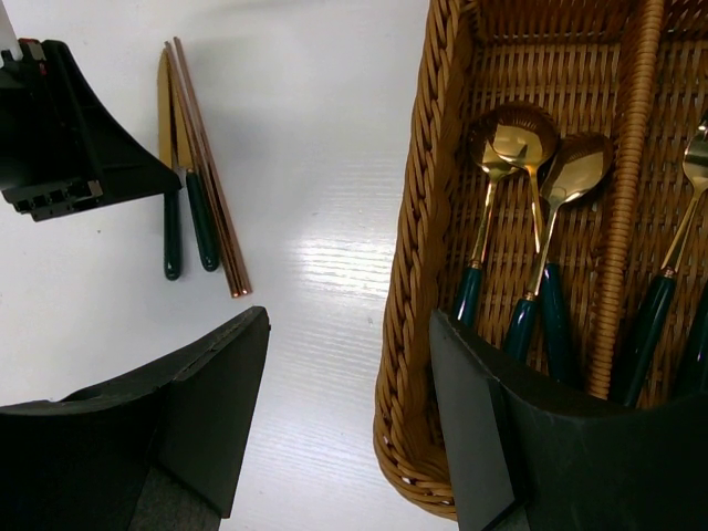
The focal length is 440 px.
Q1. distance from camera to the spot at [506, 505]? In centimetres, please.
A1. 7 centimetres

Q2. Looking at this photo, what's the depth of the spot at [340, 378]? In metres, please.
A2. 0.30 metres

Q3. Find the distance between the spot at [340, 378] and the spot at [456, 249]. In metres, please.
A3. 0.12 metres

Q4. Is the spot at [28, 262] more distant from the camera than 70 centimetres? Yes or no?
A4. no

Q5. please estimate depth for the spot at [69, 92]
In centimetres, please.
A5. 26 centimetres

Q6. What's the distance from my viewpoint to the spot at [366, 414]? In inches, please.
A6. 11 inches

